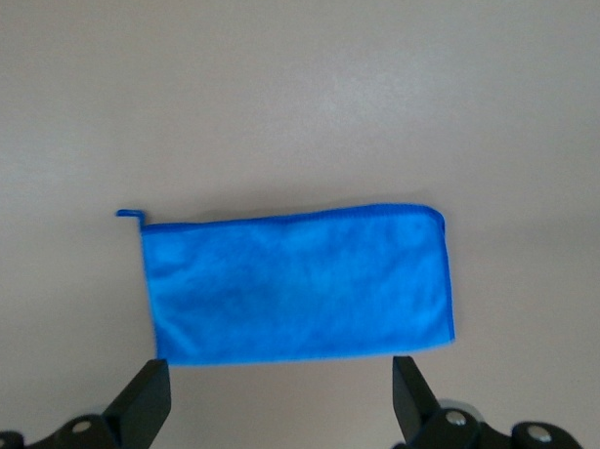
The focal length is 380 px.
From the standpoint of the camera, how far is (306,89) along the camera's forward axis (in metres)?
0.34

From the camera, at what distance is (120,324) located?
15.14 inches

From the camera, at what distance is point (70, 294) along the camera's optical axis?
1.235 ft

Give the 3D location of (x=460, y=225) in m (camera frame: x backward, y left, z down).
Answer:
(-0.353, -0.151, 0.001)

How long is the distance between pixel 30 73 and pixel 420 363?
0.46 metres

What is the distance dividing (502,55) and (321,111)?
0.16m

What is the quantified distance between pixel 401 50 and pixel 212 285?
0.897ft

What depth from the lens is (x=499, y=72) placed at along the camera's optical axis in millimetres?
324

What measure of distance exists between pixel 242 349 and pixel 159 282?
10.5 cm

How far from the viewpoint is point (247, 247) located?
35.5 cm

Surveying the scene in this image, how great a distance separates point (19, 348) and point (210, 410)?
204 mm

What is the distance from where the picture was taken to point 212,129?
34.6 centimetres

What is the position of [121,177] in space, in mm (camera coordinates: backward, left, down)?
(-355, 167, -44)

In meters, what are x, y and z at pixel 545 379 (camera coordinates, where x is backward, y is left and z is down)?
(-0.371, -0.247, 0.156)

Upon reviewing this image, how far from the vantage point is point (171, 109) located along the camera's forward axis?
0.34m

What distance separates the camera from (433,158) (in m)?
0.34

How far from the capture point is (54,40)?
0.34 metres

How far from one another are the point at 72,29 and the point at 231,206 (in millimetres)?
206
